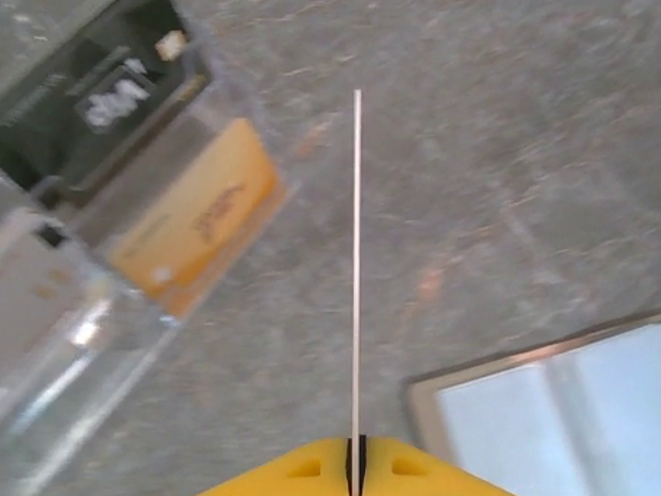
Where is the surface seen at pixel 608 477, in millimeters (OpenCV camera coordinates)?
(133, 110, 264)

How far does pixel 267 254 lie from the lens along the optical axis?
11.46 inches

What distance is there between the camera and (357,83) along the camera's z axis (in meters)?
0.330

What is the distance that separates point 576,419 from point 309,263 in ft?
0.500

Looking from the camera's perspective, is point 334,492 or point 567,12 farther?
point 567,12

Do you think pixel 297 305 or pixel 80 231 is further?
pixel 297 305

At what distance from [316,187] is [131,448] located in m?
0.155

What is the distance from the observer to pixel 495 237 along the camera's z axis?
30.8 cm

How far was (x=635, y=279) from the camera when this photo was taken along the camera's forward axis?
1.011 feet

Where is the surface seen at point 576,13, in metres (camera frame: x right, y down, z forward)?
(0.159, -0.152, 0.365)

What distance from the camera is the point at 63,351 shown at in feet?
0.871

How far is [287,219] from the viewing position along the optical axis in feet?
0.978

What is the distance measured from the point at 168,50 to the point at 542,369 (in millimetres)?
228

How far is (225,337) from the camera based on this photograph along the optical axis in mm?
275

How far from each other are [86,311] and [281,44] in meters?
0.186

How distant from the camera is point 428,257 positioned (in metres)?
0.300

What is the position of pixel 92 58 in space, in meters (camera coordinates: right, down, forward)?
(-0.089, -0.071, 0.216)

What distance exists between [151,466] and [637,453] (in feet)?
0.753

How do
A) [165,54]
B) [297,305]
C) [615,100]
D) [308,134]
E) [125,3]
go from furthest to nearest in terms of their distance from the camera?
1. [615,100]
2. [308,134]
3. [297,305]
4. [165,54]
5. [125,3]

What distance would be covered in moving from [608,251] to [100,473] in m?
0.280

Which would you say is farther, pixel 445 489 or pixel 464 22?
pixel 464 22

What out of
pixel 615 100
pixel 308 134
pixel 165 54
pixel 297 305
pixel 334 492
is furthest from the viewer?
pixel 615 100

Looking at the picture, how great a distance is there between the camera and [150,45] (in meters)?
0.233
